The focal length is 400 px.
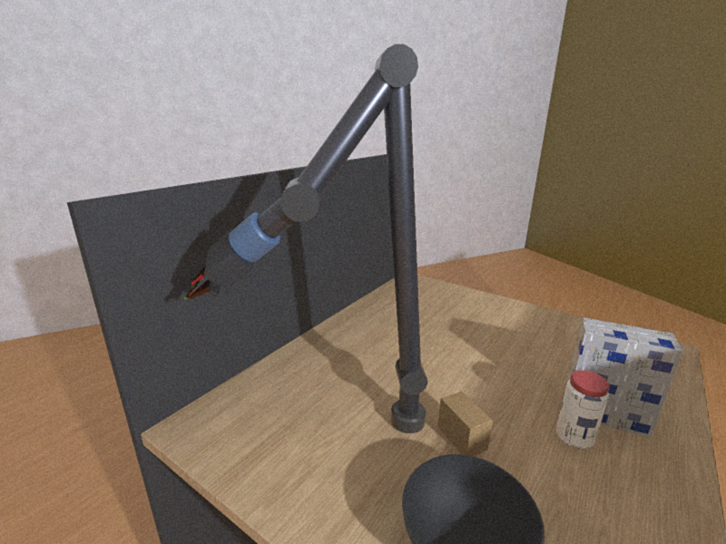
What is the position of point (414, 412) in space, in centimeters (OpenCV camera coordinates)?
(9.8, 26.9, 76.3)

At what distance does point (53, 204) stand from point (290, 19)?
5.886 feet

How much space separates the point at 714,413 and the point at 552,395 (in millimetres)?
1664

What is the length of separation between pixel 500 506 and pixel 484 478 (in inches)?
1.64

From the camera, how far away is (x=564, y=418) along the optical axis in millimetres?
736

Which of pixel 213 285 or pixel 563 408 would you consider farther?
pixel 563 408

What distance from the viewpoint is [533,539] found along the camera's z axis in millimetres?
530

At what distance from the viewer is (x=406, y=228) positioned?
2.034ft

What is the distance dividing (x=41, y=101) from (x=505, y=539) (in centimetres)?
277.4

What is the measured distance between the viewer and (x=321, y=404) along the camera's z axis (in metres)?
0.84

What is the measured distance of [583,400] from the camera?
69.8 centimetres

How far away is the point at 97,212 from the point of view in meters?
0.61

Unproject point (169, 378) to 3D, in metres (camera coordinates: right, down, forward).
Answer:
(-0.382, 0.210, 0.784)

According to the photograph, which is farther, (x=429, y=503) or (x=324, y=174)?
(x=429, y=503)

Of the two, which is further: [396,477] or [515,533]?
[396,477]

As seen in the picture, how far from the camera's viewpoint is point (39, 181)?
2224mm

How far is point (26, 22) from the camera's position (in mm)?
1984
